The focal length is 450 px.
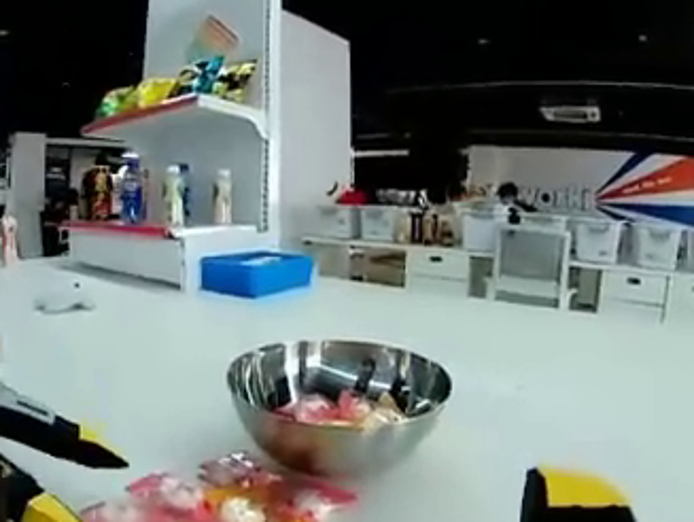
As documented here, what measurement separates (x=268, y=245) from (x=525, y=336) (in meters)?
0.858

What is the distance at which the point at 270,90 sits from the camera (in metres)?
1.351

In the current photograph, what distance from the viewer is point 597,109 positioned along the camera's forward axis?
5.558m

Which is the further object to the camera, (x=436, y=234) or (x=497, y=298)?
(x=436, y=234)

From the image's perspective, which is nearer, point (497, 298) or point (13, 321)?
point (13, 321)

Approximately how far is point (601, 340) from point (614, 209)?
26.989 feet

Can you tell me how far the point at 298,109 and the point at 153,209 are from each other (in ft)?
7.152

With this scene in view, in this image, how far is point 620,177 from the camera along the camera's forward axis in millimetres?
7308

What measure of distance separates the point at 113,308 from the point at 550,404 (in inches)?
34.37

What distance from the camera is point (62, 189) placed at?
21.523ft

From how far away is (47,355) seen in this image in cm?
57.3

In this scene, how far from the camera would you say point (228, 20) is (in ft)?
4.579

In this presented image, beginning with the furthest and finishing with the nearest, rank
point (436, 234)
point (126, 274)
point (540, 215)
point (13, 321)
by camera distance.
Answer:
1. point (436, 234)
2. point (540, 215)
3. point (126, 274)
4. point (13, 321)

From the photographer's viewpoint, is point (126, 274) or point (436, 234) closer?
point (126, 274)

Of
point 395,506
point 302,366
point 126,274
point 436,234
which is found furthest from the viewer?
point 436,234

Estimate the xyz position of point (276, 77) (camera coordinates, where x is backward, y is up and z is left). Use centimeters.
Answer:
(-138.1, 60.9, 21.2)

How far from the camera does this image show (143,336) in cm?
72.1

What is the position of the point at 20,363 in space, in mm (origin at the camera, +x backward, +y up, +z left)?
(-518, -158, 473)

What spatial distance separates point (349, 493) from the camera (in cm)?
33.6

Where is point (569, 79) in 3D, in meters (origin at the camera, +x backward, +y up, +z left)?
(-4.488, 2.053, -2.718)

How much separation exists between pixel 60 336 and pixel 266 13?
1.198 metres

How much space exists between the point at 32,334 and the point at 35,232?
7.136 metres

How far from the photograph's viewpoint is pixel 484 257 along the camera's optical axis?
248.2 centimetres
